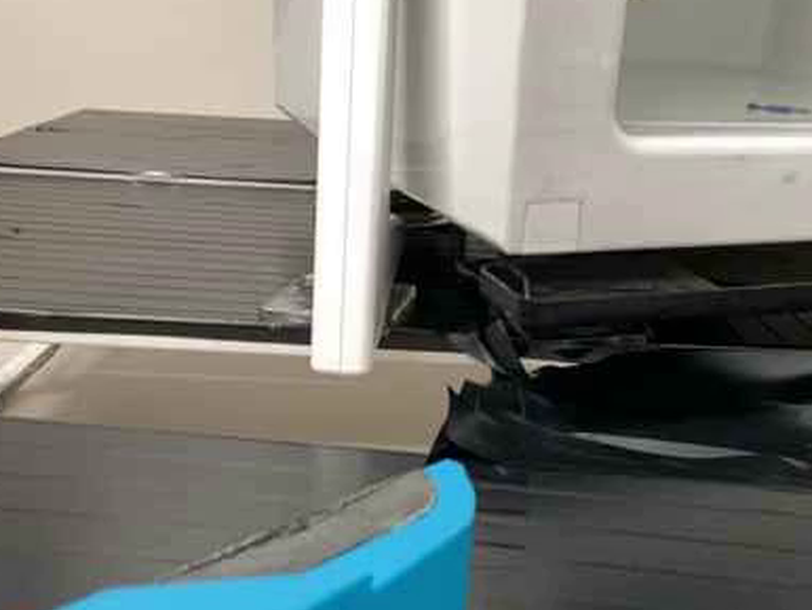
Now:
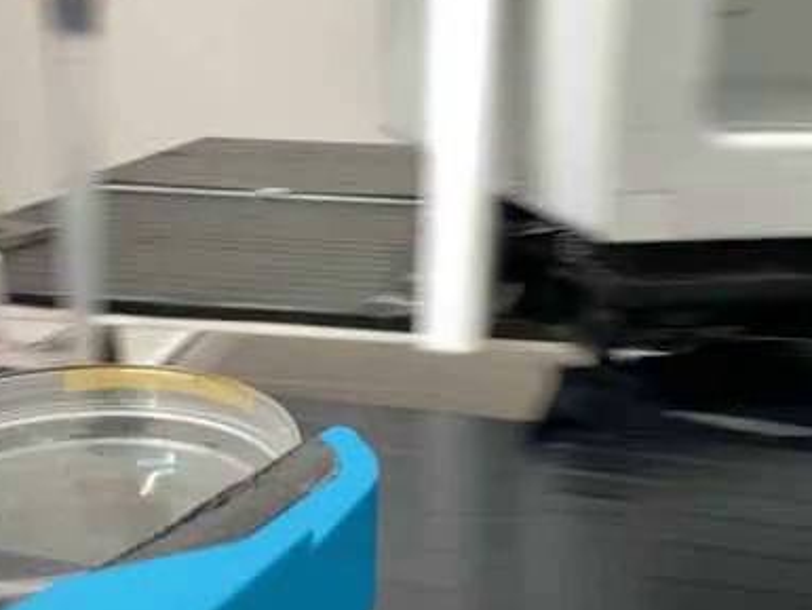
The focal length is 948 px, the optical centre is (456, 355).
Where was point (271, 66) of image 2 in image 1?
[158, 33]
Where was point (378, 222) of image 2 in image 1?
[276, 211]
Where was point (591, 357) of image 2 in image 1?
[488, 371]
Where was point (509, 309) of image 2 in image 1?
[402, 315]
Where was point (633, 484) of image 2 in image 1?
[536, 526]
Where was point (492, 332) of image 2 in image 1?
[384, 342]
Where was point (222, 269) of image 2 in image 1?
[93, 266]
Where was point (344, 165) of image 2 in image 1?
[236, 144]
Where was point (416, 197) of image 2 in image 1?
[316, 184]
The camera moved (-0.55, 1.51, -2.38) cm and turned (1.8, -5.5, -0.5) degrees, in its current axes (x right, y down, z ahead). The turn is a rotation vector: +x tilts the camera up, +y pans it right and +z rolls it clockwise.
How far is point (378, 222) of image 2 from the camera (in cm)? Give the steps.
Match in image 1: (276, 211)
Lens distortion: small
With the camera's turn undone = (276, 211) rotated by (-1.8, 5.5, 0.5) degrees = (371, 242)
Disparity in y = 242 - 222 = 20 px
Pixels from centre = 242 - 355 = -113 px
Depth = (focal length · move down - pixels from centre · move ahead) / disparity = (948 · 1.51 - (-113) · (-2.38)) / 20 = (1431.48 - 268.94) / 20 = 1162.54 / 20 = 58.1 cm
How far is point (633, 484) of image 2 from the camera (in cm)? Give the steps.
Match in image 1: (536, 526)
Lens distortion: small
With the camera's turn undone = (536, 526) rotated by (-1.8, 5.5, 0.5) degrees = (628, 560)
Disparity in y = 560 - 484 = 76 px
Pixels from centre = 560 - 355 = 205 px
Depth = (focal length · move down - pixels from centre · move ahead) / disparity = (948 · 1.51 - 205 · (-2.38)) / 76 = (1431.48 - (-487.9)) / 76 = 1919.38 / 76 = 25.3 cm
